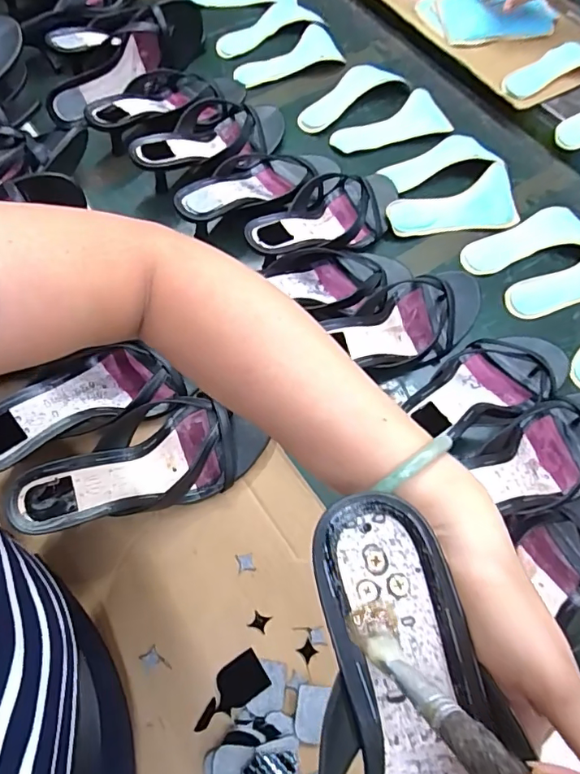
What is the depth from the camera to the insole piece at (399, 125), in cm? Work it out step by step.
Edge pixels: (329, 144), (446, 117)
Physical span across the view ~ 17.4 cm
Span in pixels = sqrt((446 - 329)**2 + (144 - 117)**2) = 120 px
Focal length ~ 480 px
Depth = focal length * physical span / span in pixels = 480 * 17.4 / 120 = 69.6 cm
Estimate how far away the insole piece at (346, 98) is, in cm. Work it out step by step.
Edge pixels: (299, 127), (395, 74)
Physical span across the view ~ 16.3 cm
Span in pixels = sqrt((395 - 299)**2 + (127 - 74)**2) = 110 px
Depth = focal length * physical span / span in pixels = 480 * 16.3 / 110 = 71.1 cm
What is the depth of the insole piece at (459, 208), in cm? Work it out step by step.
Edge pixels: (394, 235), (512, 189)
Physical span across the view ~ 16.1 cm
Span in pixels = sqrt((512 - 394)**2 + (235 - 189)**2) = 127 px
Depth = focal length * physical span / span in pixels = 480 * 16.1 / 127 = 60.9 cm
